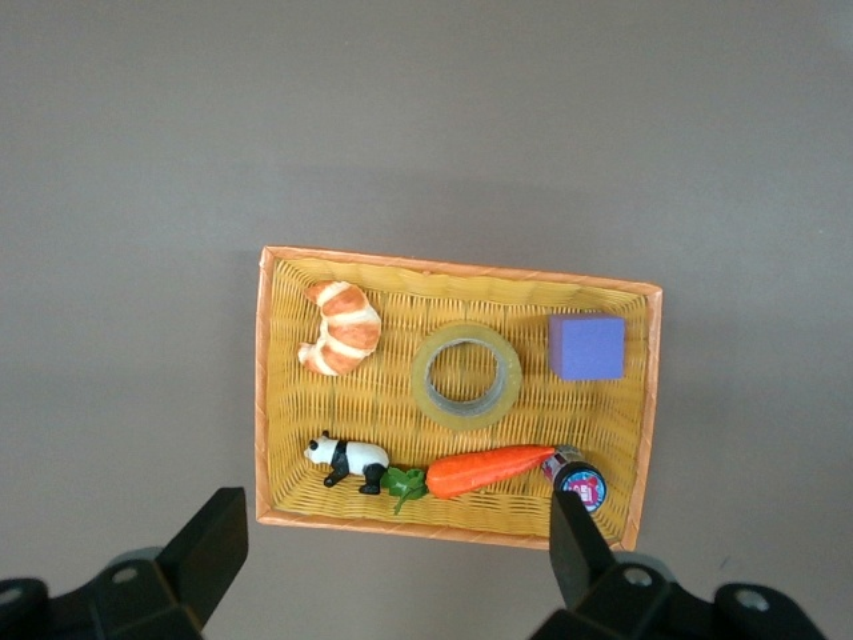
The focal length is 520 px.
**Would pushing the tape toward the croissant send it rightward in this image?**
no

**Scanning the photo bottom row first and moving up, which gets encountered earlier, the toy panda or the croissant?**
the toy panda

